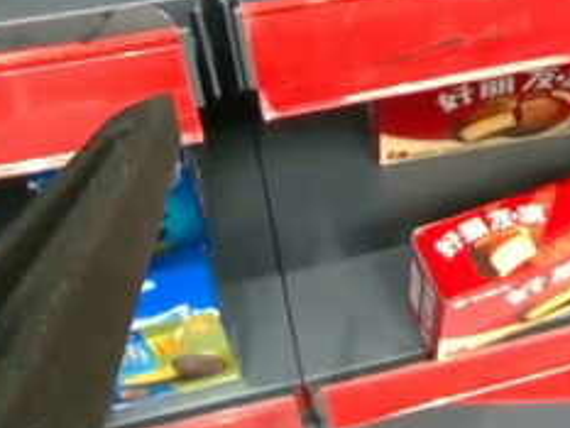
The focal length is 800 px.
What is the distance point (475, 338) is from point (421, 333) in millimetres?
46

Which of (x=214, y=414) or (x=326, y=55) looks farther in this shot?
(x=214, y=414)

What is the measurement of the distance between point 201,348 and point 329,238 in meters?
0.153

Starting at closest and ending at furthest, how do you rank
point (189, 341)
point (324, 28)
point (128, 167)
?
1. point (128, 167)
2. point (324, 28)
3. point (189, 341)

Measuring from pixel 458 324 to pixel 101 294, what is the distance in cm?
48.6

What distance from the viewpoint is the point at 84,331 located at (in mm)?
94

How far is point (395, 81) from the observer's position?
11.47 inches

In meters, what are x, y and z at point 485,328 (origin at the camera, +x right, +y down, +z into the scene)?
(0.147, 0.085, 0.583)

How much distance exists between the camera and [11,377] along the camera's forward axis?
80mm

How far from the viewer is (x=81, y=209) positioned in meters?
0.098

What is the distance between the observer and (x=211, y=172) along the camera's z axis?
710 mm

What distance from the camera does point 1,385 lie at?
0.079 meters

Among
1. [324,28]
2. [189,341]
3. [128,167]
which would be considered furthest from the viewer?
[189,341]

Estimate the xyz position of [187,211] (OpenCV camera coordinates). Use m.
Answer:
(-0.067, -0.003, 0.590)

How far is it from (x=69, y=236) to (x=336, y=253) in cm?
57.2

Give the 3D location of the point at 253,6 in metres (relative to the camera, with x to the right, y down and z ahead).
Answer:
(-0.011, -0.071, 0.272)

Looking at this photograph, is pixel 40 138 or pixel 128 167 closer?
pixel 128 167

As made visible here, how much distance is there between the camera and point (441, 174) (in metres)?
0.684

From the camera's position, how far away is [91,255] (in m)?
0.094

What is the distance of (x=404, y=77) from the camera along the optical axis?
290 millimetres

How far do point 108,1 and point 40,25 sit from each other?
0.076 feet

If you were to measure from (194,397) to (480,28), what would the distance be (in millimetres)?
414

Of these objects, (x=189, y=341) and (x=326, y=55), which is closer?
(x=326, y=55)
